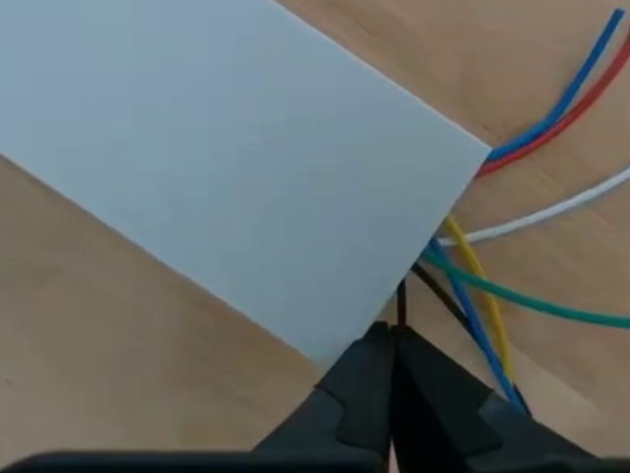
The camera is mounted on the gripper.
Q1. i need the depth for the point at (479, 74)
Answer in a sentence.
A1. The camera is 15.0cm from the point at (479, 74).

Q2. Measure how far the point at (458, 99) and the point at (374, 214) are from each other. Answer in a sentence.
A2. My estimate is 6.8cm.

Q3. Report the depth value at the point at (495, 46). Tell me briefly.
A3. Somewhere near 14.9cm.

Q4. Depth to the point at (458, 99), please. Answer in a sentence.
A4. I'd estimate 15.1cm.

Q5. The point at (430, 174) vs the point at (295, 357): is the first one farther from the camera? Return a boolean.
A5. false

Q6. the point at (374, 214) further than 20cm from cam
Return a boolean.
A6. false

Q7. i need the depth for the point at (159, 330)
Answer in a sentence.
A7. Its depth is about 16.7cm.

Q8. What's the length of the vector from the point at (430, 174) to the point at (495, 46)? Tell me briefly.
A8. Roughly 7.1cm in a straight line.

